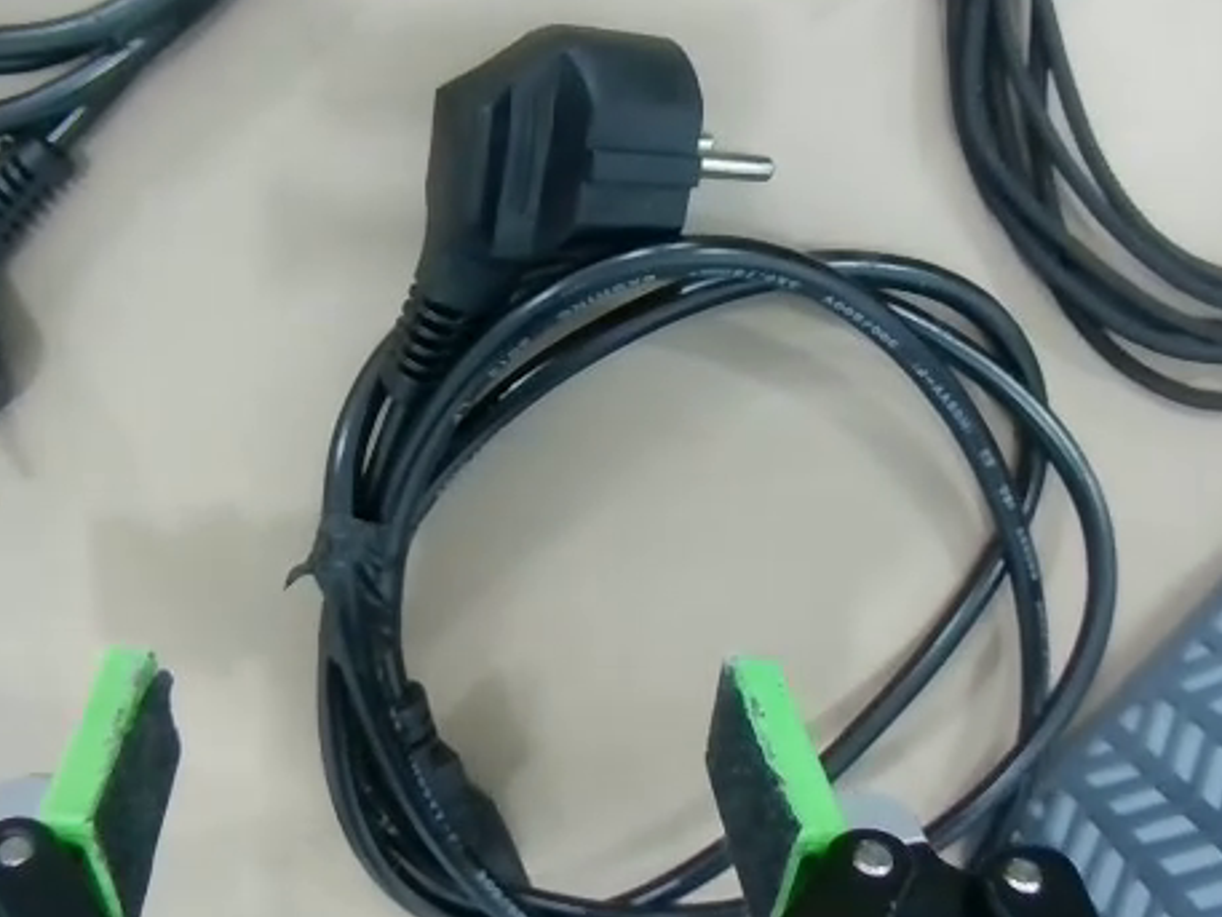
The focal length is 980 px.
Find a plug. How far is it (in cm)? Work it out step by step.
Location: (570, 145)
Edges: (467, 73), (576, 260)
Size in the image = √((576 − 467)² + (260 − 73)²) = 216 px
Physical size ≈ 3.4 cm
Distance from the camera = focal length × physical size / size in the image = 980 × 3.4 / 216 = 15.4 cm
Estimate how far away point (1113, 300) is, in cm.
18.3
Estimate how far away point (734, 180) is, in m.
0.175
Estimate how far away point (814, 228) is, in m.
0.179
